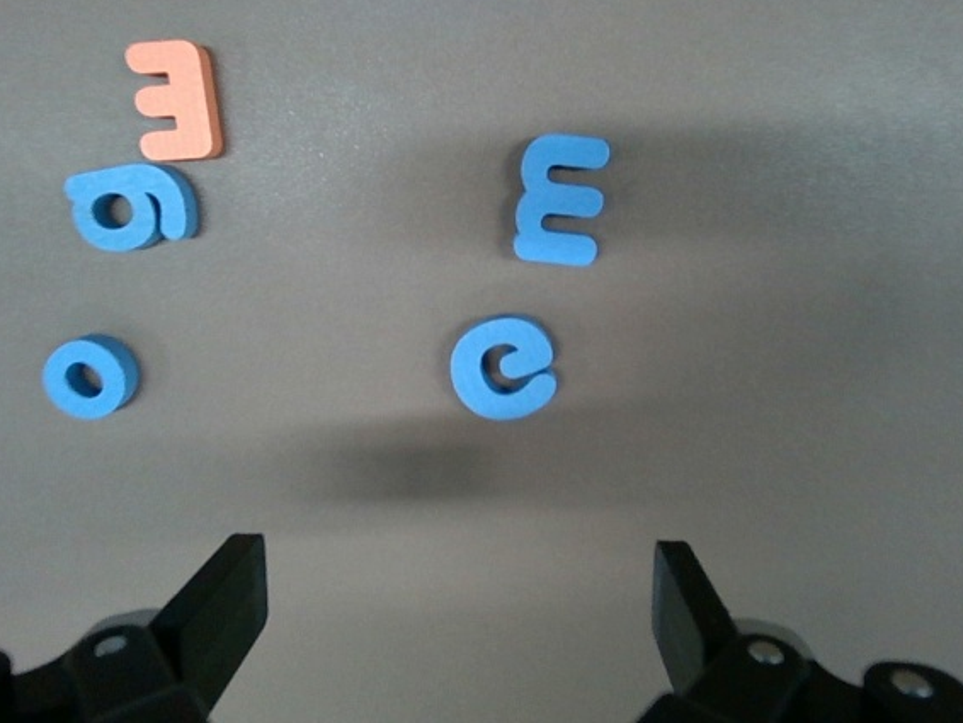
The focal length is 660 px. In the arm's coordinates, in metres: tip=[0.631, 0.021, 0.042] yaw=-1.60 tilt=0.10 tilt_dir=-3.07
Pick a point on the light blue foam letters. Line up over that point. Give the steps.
Light blue foam letters: pixel (504, 368)
Spot straight below the gripper: (468, 486)
Error right in the image ≈ 0.012 m
Error up in the image ≈ 0.040 m
Image right, in the arm's axes = (cos(yaw), sin(yaw)) = (cos(-1.60), sin(-1.60)) = (-0.029, -1.000)
Image up, in the arm's axes = (-sin(yaw), cos(yaw)) = (1.000, -0.029)
Move = error right * image right + error up * image up = 0.012 * (-0.029, -1.000) + 0.040 * (1.000, -0.029) = (0.040, -0.013) m
Goal = tip + move = (0.631, 0.021) + (0.040, -0.013) = (0.671, 0.008) m
Distance to move = sqrt(0.040^2 + (-0.013)^2) = 0.042 m
Lined up already (within 0.02 m)? 0.042 >= 0.02, so no
